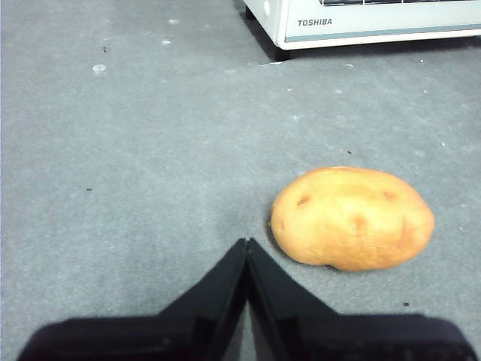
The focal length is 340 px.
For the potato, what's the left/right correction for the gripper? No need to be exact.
right: 0.06 meters
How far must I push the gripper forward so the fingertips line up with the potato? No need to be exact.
0.06 meters
